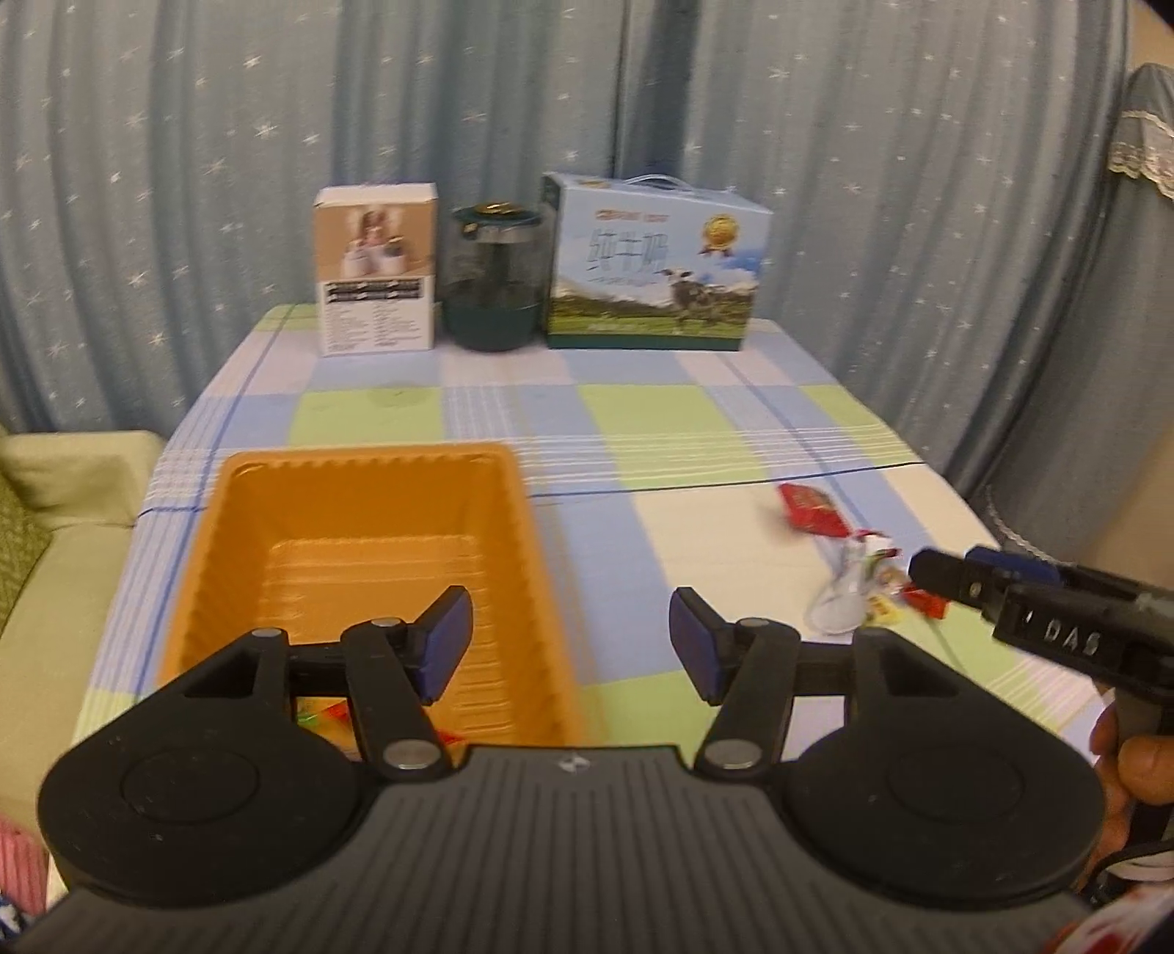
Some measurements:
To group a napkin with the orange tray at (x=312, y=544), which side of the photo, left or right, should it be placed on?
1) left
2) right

1

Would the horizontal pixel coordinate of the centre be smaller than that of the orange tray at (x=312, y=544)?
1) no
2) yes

1

